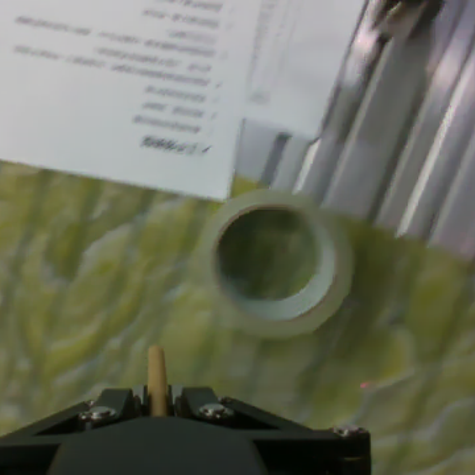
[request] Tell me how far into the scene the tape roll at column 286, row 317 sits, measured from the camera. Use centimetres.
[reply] 39.5
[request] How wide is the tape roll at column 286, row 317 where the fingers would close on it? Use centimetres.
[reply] 9.0
